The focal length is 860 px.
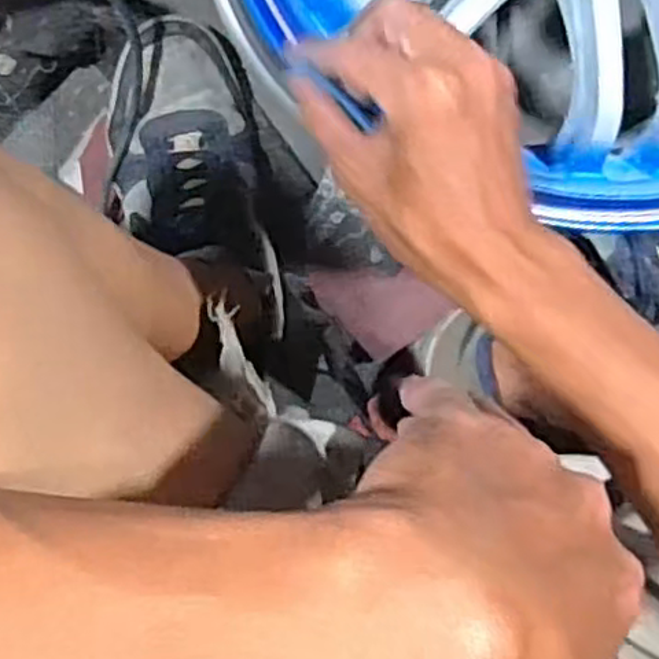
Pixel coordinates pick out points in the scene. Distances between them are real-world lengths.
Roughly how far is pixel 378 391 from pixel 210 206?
22.1 cm

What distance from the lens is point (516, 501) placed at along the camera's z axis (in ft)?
0.762

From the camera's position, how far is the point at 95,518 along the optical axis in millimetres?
203

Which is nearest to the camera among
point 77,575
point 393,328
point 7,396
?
point 77,575

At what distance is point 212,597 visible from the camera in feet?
0.612

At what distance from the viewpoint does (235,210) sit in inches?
21.64

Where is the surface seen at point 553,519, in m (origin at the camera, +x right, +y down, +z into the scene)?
(0.055, 0.047, 0.239)

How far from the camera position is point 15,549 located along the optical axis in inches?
7.51

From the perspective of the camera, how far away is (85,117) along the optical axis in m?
0.610

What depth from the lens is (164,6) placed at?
59.8 cm

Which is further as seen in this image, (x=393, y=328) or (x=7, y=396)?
(x=393, y=328)

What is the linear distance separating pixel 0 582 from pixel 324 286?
1.514 feet

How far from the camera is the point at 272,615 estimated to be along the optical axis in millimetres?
185

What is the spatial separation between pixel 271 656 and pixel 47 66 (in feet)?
1.599

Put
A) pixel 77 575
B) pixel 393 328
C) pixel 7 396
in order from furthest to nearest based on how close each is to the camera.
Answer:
pixel 393 328, pixel 7 396, pixel 77 575

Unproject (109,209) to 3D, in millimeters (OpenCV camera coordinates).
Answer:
(-161, -88, 605)

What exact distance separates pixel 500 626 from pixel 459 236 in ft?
0.640

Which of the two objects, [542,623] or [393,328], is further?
[393,328]

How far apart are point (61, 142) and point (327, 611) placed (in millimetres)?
503

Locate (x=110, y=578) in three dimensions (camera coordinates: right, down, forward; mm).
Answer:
(-49, 54, 190)

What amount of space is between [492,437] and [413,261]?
0.139 m

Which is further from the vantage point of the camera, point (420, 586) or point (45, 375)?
point (45, 375)

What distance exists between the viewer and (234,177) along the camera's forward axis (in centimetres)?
55.8
